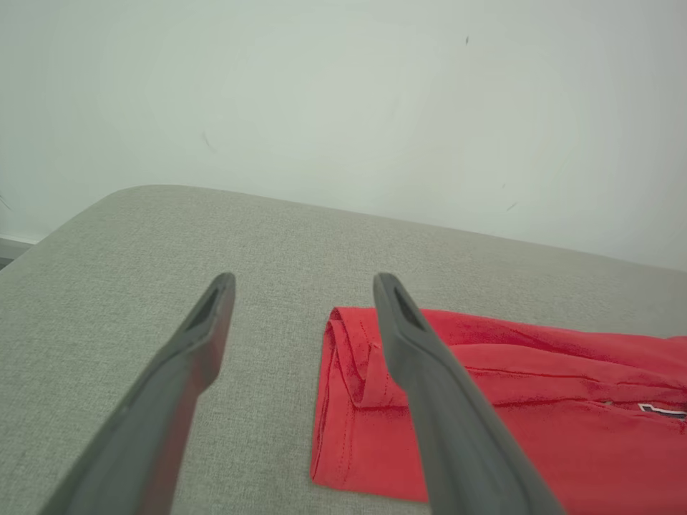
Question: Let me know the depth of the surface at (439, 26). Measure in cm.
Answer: About 51.1 cm

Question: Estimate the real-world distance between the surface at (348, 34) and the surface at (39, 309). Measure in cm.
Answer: About 52.2 cm

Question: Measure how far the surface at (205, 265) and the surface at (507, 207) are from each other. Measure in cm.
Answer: About 55.8 cm

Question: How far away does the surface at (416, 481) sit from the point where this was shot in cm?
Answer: About 18.9 cm

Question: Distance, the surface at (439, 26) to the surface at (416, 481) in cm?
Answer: About 56.8 cm

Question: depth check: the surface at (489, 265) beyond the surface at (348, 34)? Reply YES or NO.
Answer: NO

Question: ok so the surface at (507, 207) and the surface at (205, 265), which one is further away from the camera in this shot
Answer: The surface at (507, 207)

